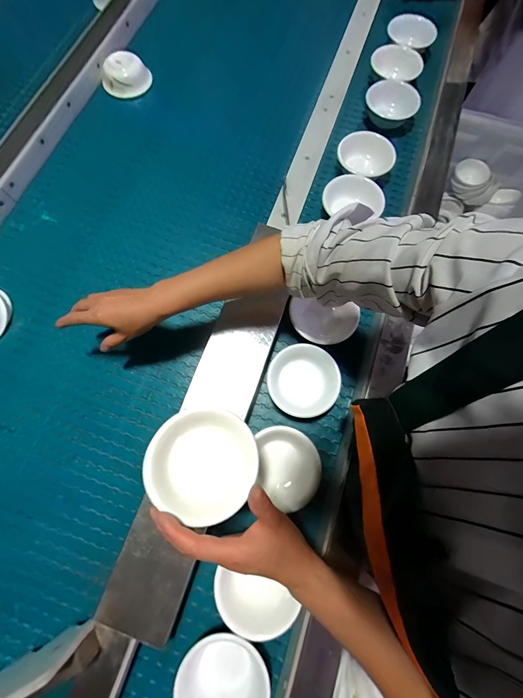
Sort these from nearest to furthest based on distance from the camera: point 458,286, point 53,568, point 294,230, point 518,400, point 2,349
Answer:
point 518,400, point 458,286, point 294,230, point 53,568, point 2,349

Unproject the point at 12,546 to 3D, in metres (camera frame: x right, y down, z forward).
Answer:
(-0.360, 0.285, 0.406)

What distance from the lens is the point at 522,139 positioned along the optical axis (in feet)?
3.000

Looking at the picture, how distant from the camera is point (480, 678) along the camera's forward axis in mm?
173

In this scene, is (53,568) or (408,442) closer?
(408,442)

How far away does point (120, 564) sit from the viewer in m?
0.365

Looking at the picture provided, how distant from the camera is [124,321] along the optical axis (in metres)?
0.370

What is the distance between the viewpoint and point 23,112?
638 millimetres

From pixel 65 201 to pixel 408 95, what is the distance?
749mm

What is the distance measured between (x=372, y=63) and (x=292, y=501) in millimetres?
884

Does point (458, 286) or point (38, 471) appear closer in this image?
point (458, 286)

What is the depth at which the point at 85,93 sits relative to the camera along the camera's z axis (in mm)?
617

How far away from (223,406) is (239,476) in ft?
0.577

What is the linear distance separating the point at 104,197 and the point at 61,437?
18.56 inches

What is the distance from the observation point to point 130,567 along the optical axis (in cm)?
36.8

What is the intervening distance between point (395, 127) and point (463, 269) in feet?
1.979

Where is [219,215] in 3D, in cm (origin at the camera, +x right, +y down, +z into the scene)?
(-8.5, -27.1, 57.2)

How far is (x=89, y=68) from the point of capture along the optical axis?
2.060 ft

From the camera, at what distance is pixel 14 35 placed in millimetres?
711

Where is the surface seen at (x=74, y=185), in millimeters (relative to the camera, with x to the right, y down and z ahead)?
(-388, -340, 585)

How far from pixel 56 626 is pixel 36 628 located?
0.029 meters

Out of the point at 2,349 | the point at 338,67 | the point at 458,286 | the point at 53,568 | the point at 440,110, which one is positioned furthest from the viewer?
the point at 338,67

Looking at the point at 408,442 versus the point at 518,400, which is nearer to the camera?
the point at 518,400
